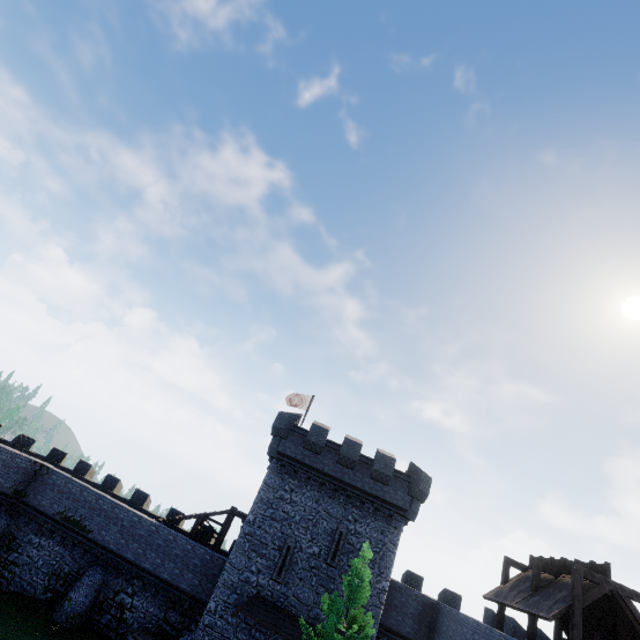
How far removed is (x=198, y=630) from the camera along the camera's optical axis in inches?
877

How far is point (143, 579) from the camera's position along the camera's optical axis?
25837 millimetres

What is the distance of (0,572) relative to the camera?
2585 cm

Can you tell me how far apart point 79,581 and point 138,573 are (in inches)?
147

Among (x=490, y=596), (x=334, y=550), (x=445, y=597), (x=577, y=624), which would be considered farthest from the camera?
(x=445, y=597)

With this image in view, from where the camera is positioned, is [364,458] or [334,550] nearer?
[334,550]

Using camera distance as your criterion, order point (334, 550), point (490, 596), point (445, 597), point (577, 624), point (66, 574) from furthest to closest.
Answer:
point (445, 597) → point (66, 574) → point (334, 550) → point (490, 596) → point (577, 624)

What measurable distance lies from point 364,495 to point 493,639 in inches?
388

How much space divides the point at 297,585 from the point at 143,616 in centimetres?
1099

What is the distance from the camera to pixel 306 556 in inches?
954

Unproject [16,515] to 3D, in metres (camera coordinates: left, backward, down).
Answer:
(22.38, -27.42, 14.65)

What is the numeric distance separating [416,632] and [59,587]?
24082mm

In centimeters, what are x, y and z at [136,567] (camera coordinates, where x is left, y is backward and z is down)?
(1274, -2609, 1740)

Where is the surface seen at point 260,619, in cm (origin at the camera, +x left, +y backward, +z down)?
(349, -2210, 1761)

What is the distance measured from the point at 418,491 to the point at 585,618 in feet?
32.3

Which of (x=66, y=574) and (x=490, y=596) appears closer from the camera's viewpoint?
(x=490, y=596)

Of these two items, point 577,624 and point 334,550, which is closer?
point 577,624

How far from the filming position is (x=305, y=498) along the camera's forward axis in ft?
84.9

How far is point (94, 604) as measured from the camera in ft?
82.8

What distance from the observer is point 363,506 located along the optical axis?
25.7 m

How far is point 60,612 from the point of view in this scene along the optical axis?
940 inches

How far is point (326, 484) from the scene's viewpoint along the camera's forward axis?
86.5 feet

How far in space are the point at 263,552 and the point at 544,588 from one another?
51.3ft
